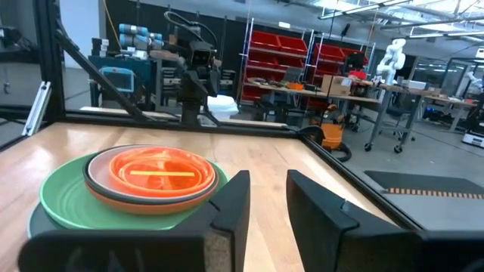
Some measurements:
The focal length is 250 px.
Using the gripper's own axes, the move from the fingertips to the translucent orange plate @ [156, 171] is 5.9 in left, 5.2 in down and 9.9 in forward.
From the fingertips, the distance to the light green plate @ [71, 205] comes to 12.6 in.
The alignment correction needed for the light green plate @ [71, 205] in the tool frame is 9.2 in left and 5.4 in down.
